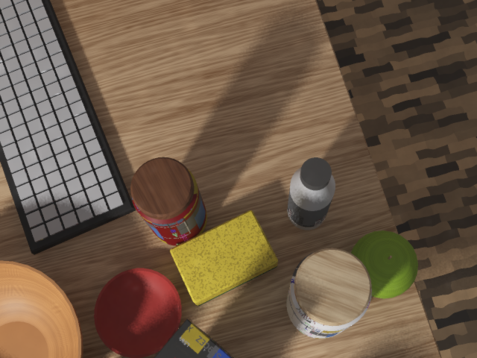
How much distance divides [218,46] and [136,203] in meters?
0.29

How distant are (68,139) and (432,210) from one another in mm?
994

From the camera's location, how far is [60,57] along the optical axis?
79.9cm

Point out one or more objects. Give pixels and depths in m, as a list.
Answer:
- jar (168,200): 0.611 m
- bottle (311,194): 0.617 m

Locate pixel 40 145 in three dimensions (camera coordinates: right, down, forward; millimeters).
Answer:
(-245, -41, 765)

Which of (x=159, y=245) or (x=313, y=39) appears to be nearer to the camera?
(x=159, y=245)

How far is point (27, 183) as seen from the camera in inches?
29.40

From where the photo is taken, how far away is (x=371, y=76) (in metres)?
1.60

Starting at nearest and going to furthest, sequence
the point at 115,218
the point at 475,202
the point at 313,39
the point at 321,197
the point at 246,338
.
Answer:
the point at 321,197 < the point at 246,338 < the point at 115,218 < the point at 313,39 < the point at 475,202

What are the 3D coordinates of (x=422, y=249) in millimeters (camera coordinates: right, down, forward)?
(434, 166, 1453)

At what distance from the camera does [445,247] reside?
4.764ft

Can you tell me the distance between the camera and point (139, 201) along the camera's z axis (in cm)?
61.2

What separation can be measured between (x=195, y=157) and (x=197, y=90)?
0.301 ft

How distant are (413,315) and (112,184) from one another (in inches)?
14.97

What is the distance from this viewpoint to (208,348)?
19.94 inches

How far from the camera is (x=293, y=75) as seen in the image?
31.28 inches

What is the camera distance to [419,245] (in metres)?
1.46

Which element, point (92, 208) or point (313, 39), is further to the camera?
point (313, 39)
